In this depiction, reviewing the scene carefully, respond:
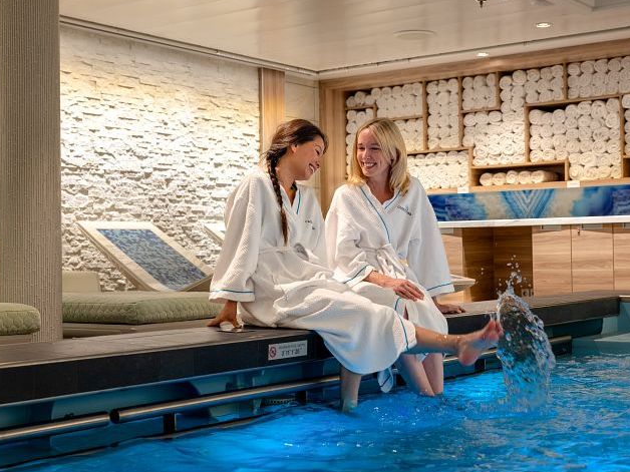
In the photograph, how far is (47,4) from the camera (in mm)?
5120

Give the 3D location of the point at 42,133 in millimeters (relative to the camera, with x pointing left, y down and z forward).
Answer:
(1438, -540, 5027)

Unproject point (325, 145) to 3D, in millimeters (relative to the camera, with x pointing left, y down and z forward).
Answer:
(-45, -388, 4096)

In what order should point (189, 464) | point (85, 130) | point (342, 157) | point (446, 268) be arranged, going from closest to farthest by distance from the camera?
point (189, 464), point (446, 268), point (85, 130), point (342, 157)

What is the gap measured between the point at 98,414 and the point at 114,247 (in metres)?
4.72

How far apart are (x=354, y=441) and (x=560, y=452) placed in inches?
26.6

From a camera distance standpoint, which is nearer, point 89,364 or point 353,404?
point 89,364

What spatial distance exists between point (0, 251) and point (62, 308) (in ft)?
2.31

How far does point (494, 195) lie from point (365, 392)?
21.5 feet

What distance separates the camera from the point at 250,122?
11106 mm

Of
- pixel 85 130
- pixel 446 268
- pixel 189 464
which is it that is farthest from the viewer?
pixel 85 130

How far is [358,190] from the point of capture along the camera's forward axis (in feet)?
14.4

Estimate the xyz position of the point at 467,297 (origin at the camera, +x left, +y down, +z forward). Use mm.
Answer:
(-1745, 698, 10860)

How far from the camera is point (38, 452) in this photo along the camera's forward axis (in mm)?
2964

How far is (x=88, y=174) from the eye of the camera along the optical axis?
9201mm

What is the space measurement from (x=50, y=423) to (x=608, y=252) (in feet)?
26.0

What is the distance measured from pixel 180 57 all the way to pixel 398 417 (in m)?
7.26

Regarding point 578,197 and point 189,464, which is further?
point 578,197

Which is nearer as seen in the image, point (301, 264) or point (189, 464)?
point (189, 464)

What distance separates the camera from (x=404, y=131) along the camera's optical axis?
1160cm

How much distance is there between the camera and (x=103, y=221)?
8614mm

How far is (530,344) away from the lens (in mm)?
4894

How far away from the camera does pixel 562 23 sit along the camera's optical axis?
8.98 m
